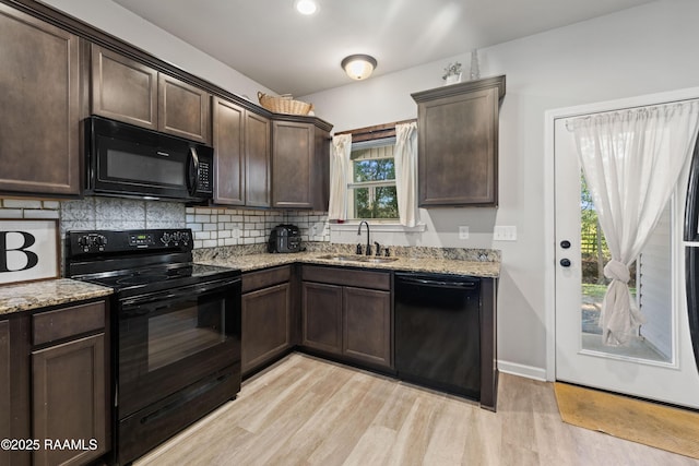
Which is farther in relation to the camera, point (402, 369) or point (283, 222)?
point (283, 222)

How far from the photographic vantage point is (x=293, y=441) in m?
1.81

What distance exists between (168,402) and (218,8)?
267cm

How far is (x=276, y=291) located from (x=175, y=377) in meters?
1.02

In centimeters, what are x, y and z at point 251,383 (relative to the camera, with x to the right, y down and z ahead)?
(-79, 121, 245)

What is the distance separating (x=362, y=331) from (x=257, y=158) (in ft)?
6.09

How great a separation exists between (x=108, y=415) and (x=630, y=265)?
11.3 feet

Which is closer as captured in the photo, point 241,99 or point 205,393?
point 205,393

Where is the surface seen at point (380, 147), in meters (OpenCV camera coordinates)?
(0.34, -0.93, 3.33)

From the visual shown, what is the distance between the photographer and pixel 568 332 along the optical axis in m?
2.46

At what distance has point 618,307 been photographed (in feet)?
7.28

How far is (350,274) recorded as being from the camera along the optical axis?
2.63 meters

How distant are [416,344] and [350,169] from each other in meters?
2.00

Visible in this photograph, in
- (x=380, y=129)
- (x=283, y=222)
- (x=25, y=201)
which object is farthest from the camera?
(x=283, y=222)

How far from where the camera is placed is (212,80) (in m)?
2.89

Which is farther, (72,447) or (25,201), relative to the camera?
(25,201)

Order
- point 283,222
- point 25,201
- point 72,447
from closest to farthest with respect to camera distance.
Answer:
point 72,447
point 25,201
point 283,222

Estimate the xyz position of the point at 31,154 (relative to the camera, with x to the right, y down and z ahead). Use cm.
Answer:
(-162, -40, 155)

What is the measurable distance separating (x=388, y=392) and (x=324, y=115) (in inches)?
116

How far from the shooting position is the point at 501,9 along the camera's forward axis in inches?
87.4

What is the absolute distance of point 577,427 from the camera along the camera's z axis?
1925mm

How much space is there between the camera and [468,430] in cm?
190

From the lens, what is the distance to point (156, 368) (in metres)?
1.74
